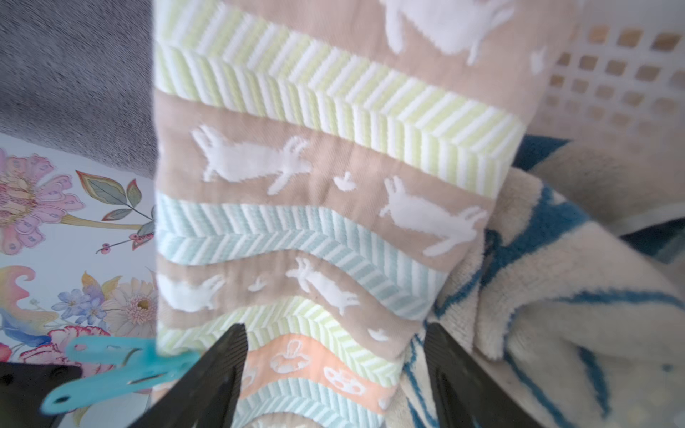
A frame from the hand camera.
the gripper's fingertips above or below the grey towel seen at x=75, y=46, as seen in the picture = Below.
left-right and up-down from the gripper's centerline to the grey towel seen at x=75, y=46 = Left 12 in, up 5 in.
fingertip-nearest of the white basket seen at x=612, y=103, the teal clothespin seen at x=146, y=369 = The teal clothespin.
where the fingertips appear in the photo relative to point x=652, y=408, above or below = Above.
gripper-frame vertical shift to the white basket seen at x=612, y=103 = Up 3 in.
